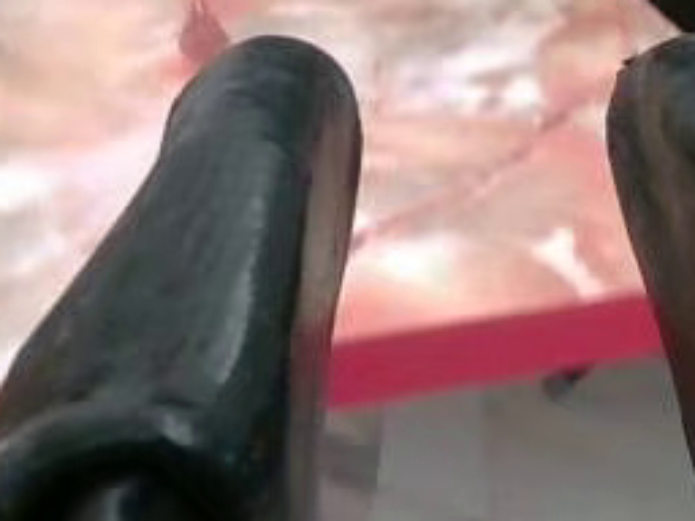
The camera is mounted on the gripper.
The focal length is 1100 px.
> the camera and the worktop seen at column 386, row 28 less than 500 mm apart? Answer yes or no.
Yes
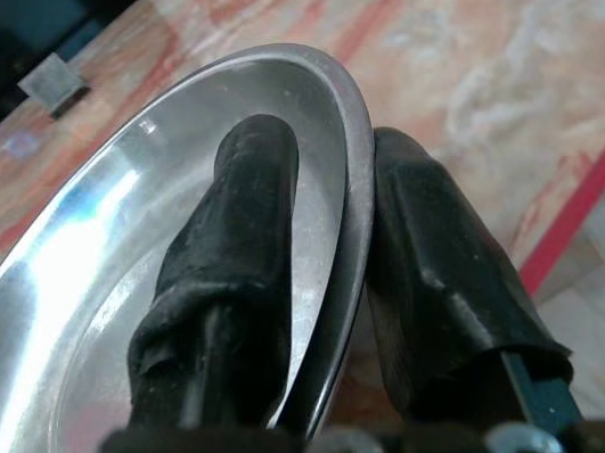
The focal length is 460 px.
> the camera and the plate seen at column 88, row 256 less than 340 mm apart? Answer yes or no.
Yes
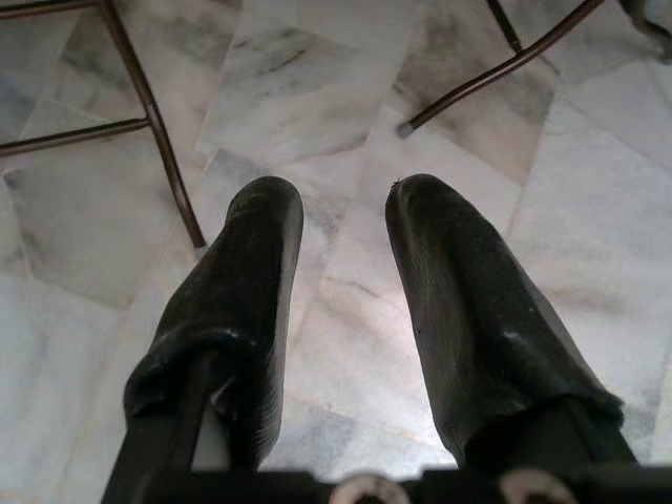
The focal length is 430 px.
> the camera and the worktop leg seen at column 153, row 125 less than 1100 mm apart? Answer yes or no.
Yes
